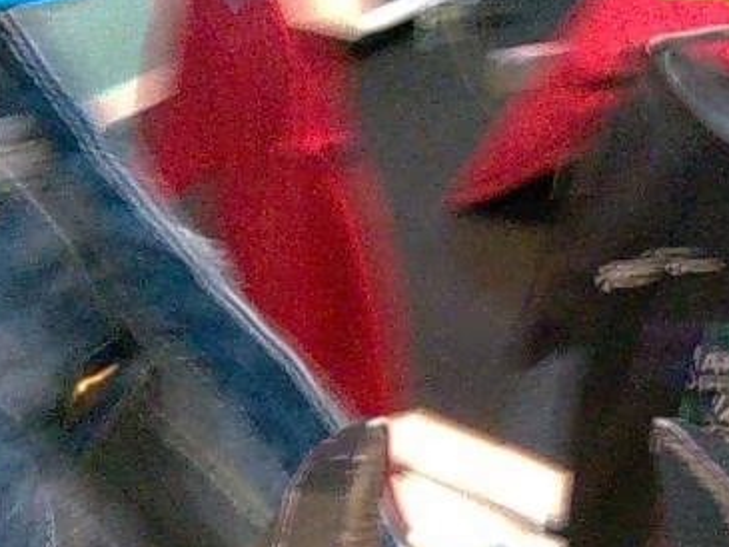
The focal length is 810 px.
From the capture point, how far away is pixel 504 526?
3.428 feet

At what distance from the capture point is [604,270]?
1.850 ft

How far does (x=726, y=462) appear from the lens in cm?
9.5

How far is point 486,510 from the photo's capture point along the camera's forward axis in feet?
3.504

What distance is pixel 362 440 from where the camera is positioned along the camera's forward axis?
0.338 ft

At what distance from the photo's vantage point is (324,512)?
0.089 meters
